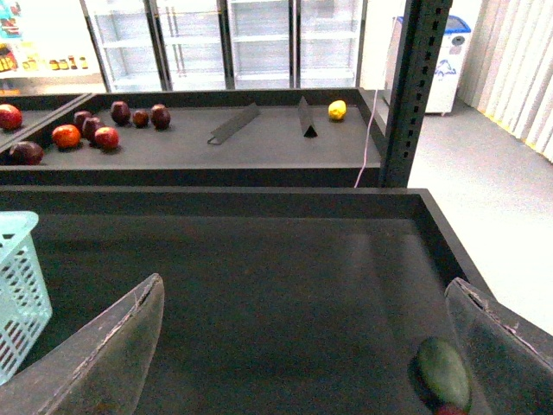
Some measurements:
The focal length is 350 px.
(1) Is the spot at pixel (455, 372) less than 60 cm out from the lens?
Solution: Yes
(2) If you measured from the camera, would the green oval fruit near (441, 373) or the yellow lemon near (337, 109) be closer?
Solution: The green oval fruit
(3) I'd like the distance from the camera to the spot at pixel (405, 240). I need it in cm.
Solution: 73.1 cm
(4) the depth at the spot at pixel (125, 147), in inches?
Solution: 45.0 in
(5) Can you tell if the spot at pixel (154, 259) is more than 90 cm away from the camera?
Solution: No
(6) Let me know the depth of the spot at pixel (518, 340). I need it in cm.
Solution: 7.3 cm
